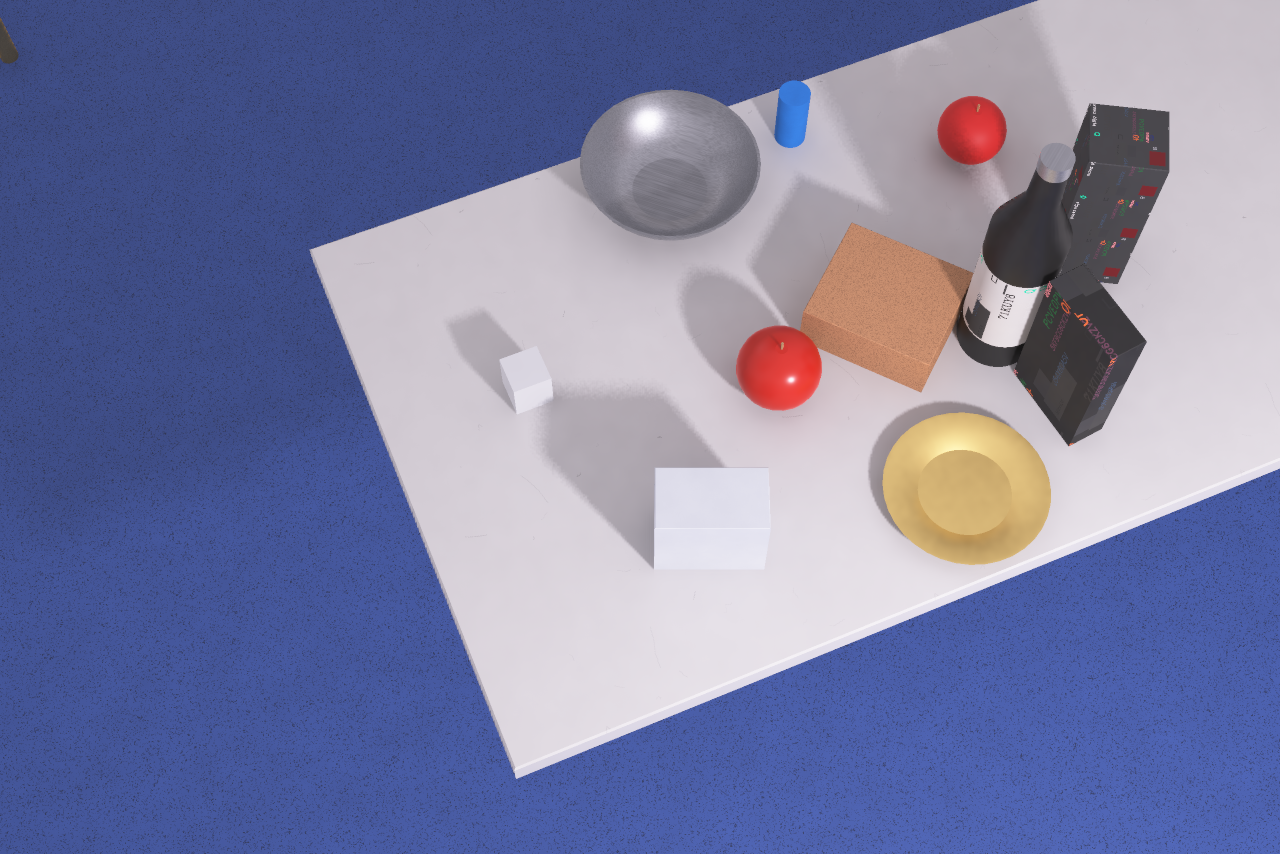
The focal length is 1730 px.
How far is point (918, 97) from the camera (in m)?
1.880
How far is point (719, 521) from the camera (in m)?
1.547
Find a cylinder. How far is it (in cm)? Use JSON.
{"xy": [792, 114], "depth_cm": 179.8}
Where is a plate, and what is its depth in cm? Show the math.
Pixel: (966, 488)
Edges: (883, 489), (1050, 489)
Size in the image = 1050 - 883 = 167 px
Real size ≈ 15.9 cm
Distance from the camera = focal length × real size / size in the image = 1730 × 15.9 / 167 = 164.7 cm
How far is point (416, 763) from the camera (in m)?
2.220
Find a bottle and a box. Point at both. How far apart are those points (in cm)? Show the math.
Bottle: at (1018, 263), depth ≈ 156.3 cm
Box: at (1078, 354), depth ≈ 158.4 cm
Gap in the image plane ≈ 10.1 cm
Depth gap = 158.4 - 156.3 = 2.1 cm
Straight-line distance = √(gap in the image plane² + depth gap²) = √(10.1² + 2.1²) = 10.3 cm
